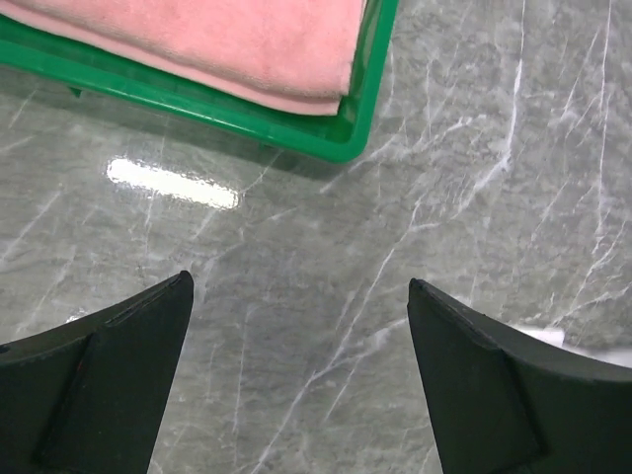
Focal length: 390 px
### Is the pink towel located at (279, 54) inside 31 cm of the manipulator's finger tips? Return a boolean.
True

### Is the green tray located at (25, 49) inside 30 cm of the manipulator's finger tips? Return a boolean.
True

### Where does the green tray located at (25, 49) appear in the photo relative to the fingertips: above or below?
Above

